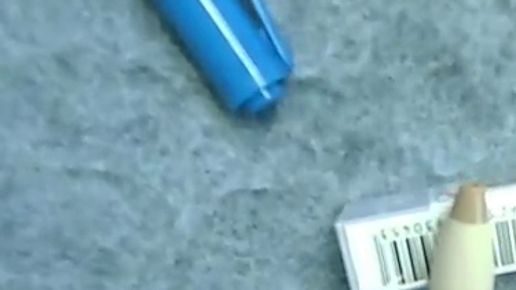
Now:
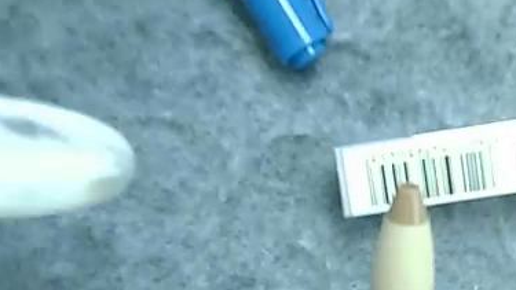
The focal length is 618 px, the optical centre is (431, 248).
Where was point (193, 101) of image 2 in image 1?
[130, 148]
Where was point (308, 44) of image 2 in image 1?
[263, 87]
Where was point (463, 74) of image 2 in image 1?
[455, 116]
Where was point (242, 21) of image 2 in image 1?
[185, 52]
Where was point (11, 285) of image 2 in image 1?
out of view
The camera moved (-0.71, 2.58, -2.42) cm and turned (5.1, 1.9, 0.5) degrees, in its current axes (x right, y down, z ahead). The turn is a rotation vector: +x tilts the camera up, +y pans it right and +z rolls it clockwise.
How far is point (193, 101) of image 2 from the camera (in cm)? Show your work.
Match in image 1: (130, 148)
Lens distortion: small
Without the rotation = (130, 148) rotated by (-5.1, -1.9, -0.5) degrees = (107, 205)
Shift in y = 205 − 101 = 104 px
Pixels from centre = 205 − 248 = -43 px
Depth = (focal length × move down − pixels from centre × move ahead) ÷ shift = (618 × 2.58 − (-43) × (-2.42)) ÷ 104 = (1594.44 − 104.06) ÷ 104 = 1490.38 ÷ 104 = 14.3 cm
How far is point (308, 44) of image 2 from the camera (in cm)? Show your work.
Match in image 1: (263, 87)
Lens distortion: small
Without the rotation = (263, 87) rotated by (-5.1, -1.9, -0.5) degrees = (243, 145)
Shift in y = 145 − 44 = 101 px
Pixels from centre = 145 − 248 = -103 px
Depth = (focal length × move down − pixels from centre × move ahead) ÷ shift = (618 × 2.58 − (-103) × (-2.42)) ÷ 101 = (1594.44 − 249.26) ÷ 101 = 1345.18 ÷ 101 = 13.3 cm
